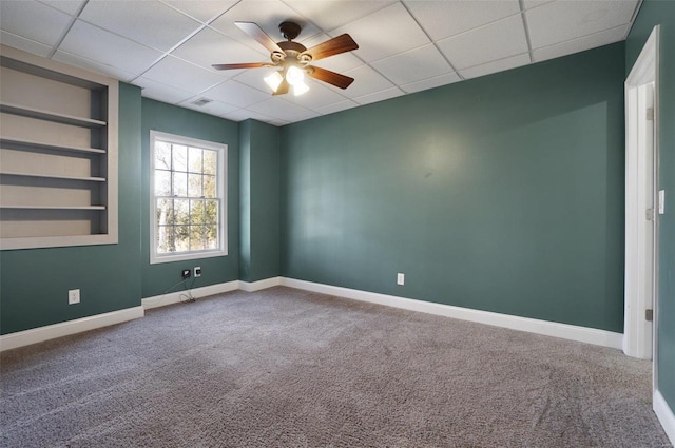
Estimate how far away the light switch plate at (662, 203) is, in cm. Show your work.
Endpoints: (662, 189), (661, 214)
Actual span ≈ 13.9 cm
Span in pixels = √((662 - 661)² + (214 - 189)²) = 25 px
Focal length ≈ 320 px
Distance = focal length · actual span / span in pixels = 320 · 13.9 / 25 = 177.9 cm
